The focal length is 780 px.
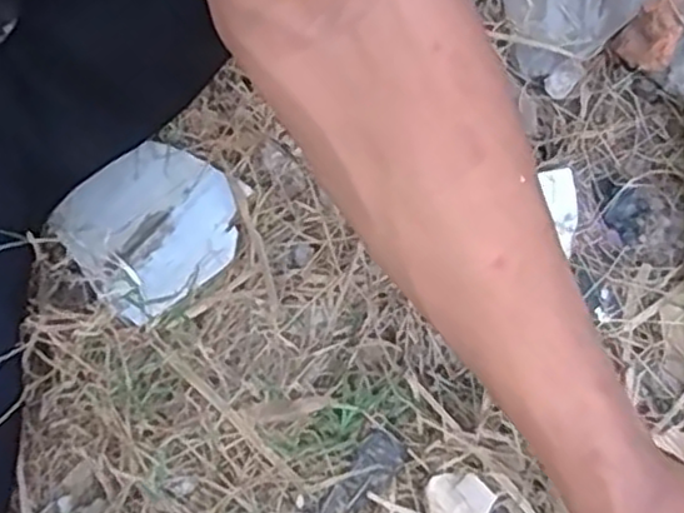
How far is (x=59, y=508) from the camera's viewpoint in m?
0.418

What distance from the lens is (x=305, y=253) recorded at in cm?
44.9

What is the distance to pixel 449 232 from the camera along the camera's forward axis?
268 mm

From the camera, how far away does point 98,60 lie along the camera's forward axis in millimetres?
360

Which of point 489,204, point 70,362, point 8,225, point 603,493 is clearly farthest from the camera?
point 70,362

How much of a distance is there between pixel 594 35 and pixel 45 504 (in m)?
0.395

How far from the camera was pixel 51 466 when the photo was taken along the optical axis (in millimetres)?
422

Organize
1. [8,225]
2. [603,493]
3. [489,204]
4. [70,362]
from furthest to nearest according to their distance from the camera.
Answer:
1. [70,362]
2. [8,225]
3. [603,493]
4. [489,204]

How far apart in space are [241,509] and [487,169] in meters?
0.227

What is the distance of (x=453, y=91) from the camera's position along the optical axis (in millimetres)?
247

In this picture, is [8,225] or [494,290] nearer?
[494,290]

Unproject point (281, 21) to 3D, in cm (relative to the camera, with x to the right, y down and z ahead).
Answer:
(-1.8, -7.2, 24.1)

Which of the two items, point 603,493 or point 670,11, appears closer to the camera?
point 603,493

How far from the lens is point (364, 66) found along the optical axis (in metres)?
0.246

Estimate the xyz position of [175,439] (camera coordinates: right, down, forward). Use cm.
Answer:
(-8.0, 8.9, 40.7)

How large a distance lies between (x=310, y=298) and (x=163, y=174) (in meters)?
0.113

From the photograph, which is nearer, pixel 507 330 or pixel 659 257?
pixel 507 330

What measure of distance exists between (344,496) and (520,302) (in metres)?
0.163

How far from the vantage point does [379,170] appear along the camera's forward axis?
0.266m

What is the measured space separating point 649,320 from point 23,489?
0.323m

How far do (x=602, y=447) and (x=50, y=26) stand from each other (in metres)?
0.281

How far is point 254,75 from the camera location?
0.262 m

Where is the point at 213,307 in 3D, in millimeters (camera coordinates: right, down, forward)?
(-68, 27, 440)
